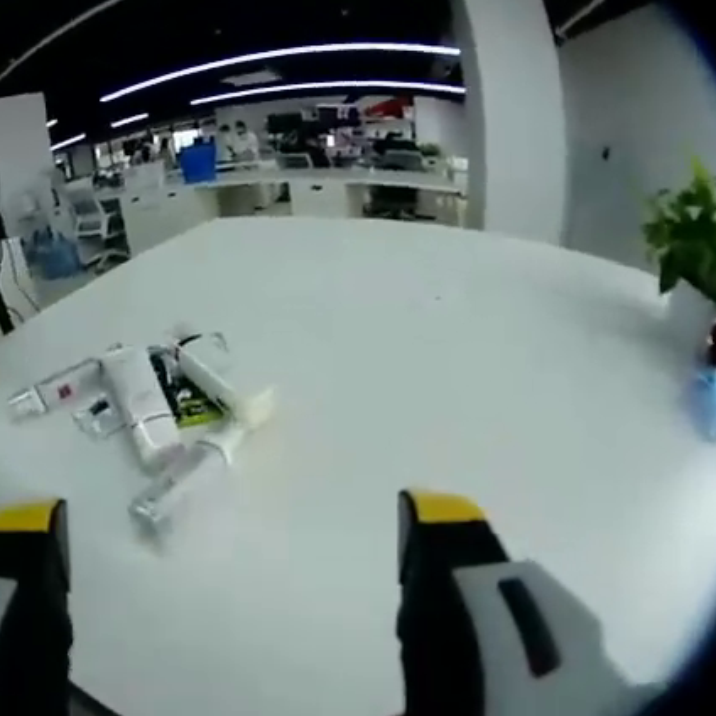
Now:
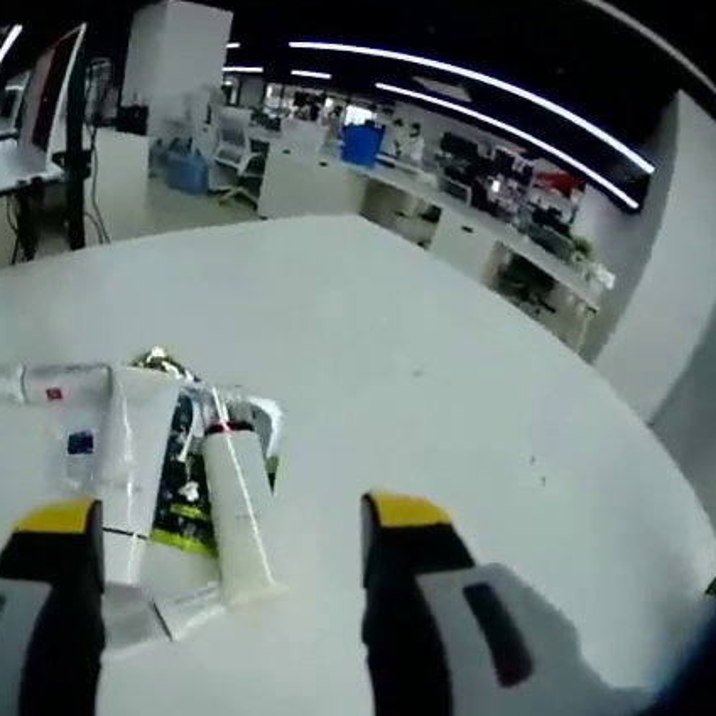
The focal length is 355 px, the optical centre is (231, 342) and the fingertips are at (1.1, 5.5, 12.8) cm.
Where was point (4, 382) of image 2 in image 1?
[24, 398]
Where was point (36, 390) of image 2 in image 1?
[51, 393]
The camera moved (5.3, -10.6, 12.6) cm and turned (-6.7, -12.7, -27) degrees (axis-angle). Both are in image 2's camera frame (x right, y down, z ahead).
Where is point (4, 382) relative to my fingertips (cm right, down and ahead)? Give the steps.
Same point in image 1: (24, 398)
Lens distortion: large, but it has little effect on this depth
With the camera's turn undone = (24, 398) rotated by (6.7, 12.7, 27) degrees = (123, 281)
Shift in x = 123 - 4 = 119 px
Pixels from centre = 123 - 231 = -108 px
Depth = (focal length * move right - pixels from centre * move ahead) / shift = (355 * 5.3 - (-108) * 12.6) / 119 = (1881.5 - (-1360.8)) / 119 = 3242.3 / 119 = 27.2 cm
Right of the camera ≈ -20.6 cm
Down from the camera ≈ 3.7 cm
From the fingertips = (right, down, depth) - fingertips = (-20.6, 3.7, 27.2) - (1.1, 5.5, 12.8) = (-21.7, -1.8, 14.4) cm
Between the fingers? no
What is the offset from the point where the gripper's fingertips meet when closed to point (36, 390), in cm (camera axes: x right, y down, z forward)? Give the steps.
Same point in image 1: (51, 393)
Lens distortion: large, but it has little effect on this depth
With the camera's turn undone = (51, 393) rotated by (6.7, 12.7, 27) degrees = (145, 287)
Shift in x = 145 - 36 = 109 px
Pixels from centre = 145 - 231 = -86 px
Depth = (focal length * move right - pixels from centre * move ahead) / shift = (355 * 5.3 - (-86) * 12.6) / 109 = (1881.5 - (-1083.6)) / 109 = 2965.1 / 109 = 27.2 cm
Right of the camera ≈ -16.9 cm
Down from the camera ≈ 4.2 cm
From the fingertips = (right, down, depth) - fingertips = (-16.9, 4.2, 27.2) - (1.1, 5.5, 12.8) = (-18.0, -1.3, 14.4) cm
Between the fingers? no
